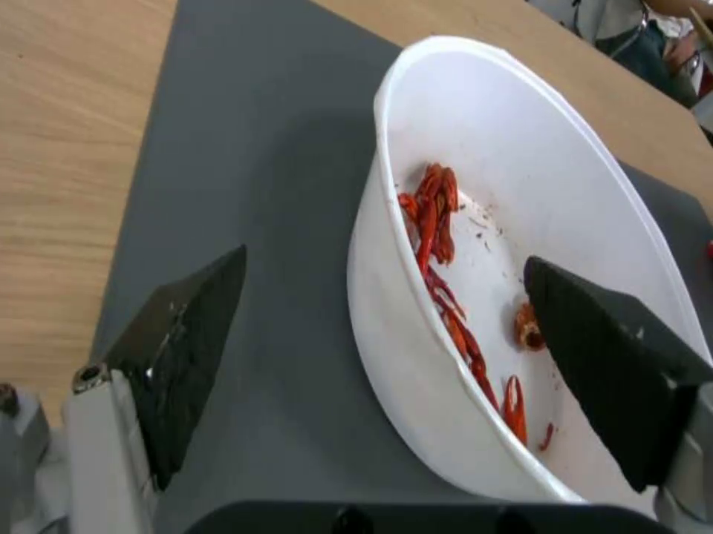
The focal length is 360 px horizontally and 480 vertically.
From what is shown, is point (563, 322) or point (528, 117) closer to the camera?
point (563, 322)

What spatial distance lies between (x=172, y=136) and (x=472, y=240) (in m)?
0.231

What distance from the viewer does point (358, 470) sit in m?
0.213

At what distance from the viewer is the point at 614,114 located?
62.8 centimetres

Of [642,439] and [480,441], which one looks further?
[480,441]

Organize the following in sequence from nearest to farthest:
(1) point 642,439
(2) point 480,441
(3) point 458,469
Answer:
(1) point 642,439 → (2) point 480,441 → (3) point 458,469

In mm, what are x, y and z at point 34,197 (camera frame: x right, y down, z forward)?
(-176, -30, 194)

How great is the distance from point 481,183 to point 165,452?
28.8 cm

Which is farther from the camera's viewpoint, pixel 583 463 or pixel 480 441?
pixel 583 463

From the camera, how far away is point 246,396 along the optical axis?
0.201 m

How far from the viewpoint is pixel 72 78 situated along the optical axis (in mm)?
228

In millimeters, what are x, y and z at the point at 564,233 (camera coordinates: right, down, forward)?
(170, -23, 294)

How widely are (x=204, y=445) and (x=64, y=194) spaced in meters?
0.133

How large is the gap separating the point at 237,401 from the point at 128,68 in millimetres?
192

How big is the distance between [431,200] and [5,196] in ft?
0.822

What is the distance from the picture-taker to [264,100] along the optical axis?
28.6 cm

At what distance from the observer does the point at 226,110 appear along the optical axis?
266mm

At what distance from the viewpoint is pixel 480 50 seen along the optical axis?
26.3cm

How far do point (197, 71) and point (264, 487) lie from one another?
0.734 ft

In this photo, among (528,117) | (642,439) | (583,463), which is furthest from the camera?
(528,117)

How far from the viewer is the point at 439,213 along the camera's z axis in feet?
0.867

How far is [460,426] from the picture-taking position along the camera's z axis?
15.8 centimetres

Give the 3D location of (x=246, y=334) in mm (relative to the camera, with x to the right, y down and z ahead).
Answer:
(-65, 29, 213)
